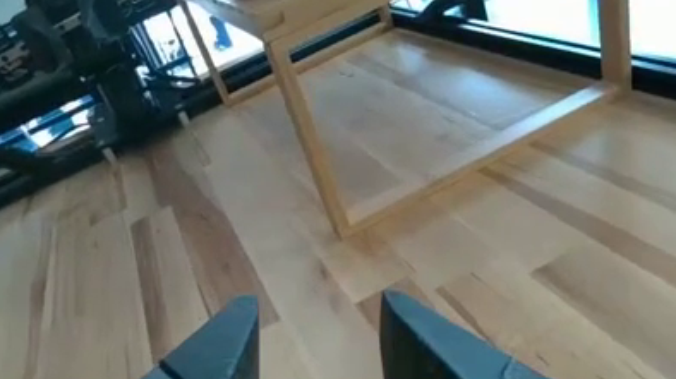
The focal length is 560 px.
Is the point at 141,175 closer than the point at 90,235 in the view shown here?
No

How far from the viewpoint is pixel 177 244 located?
1.536ft

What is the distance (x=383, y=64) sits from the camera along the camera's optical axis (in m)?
0.679

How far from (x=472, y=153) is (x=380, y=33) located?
39.5cm

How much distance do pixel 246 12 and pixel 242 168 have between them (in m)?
0.238

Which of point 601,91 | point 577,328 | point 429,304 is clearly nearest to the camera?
point 577,328

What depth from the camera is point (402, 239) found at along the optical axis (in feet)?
1.269

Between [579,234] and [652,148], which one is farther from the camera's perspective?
[652,148]

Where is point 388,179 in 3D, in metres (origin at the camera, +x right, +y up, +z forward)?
(0.039, 0.008, 0.457)

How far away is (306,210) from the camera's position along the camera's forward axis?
45.6 cm

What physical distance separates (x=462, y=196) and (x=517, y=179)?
0.038 metres

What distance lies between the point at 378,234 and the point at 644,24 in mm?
350

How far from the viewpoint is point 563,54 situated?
0.521 m

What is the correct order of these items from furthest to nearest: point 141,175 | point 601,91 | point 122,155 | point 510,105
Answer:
point 122,155 → point 141,175 → point 510,105 → point 601,91

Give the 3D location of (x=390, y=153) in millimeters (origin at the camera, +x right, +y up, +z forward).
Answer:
(43, 30, 492)

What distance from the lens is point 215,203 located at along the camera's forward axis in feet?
1.680

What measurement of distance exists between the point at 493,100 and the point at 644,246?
0.227 m

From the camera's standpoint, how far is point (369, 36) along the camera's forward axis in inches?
30.74

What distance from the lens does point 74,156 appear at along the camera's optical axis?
70.0 centimetres

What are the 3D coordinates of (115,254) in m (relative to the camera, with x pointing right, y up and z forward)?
(-0.203, -0.059, 0.485)

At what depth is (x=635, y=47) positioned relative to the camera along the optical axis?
1.701ft

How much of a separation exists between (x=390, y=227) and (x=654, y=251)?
15.7 centimetres

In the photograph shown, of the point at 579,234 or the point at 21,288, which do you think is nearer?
the point at 579,234
